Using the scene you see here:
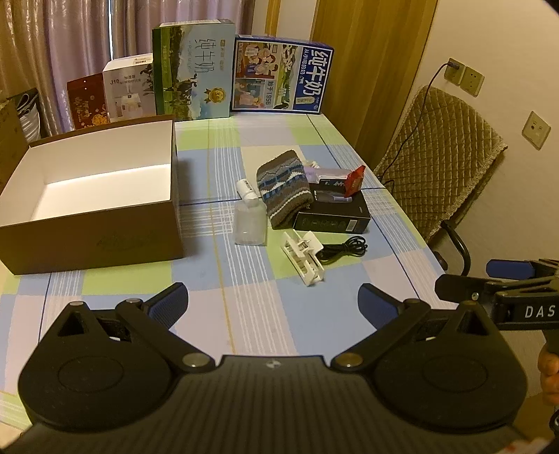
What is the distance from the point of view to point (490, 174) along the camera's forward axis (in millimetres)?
650

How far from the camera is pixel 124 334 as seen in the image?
7.7 centimetres

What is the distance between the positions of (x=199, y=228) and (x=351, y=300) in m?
0.27

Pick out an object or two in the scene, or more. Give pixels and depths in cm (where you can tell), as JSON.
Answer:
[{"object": "chair", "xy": [440, 164], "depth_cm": 78.5}, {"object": "black box", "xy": [332, 215], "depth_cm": 41.6}, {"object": "table", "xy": [244, 314], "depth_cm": 32.5}, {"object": "red packet", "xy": [355, 180], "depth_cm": 43.0}, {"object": "knitted cloth", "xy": [283, 187], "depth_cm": 44.1}, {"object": "clear bottle", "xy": [249, 216]}]

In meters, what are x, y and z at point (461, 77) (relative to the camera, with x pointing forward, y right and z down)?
(0.646, 0.664, -0.531)

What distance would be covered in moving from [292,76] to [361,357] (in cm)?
75.4

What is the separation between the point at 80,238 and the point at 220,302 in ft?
0.70

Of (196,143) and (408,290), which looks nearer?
(408,290)

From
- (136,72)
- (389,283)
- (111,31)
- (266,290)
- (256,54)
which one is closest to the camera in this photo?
(266,290)

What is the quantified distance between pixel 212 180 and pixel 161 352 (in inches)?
18.21

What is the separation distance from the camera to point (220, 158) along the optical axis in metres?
0.55

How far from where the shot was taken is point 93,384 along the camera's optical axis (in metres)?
0.04

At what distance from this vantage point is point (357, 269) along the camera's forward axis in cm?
40.0

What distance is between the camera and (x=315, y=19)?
1.982 feet

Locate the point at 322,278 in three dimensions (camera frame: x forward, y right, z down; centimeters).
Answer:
(37.3, 6.3, 7.5)

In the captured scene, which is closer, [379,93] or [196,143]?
[196,143]

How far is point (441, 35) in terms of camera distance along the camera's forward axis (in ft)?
2.13

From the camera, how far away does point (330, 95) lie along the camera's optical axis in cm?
83.6
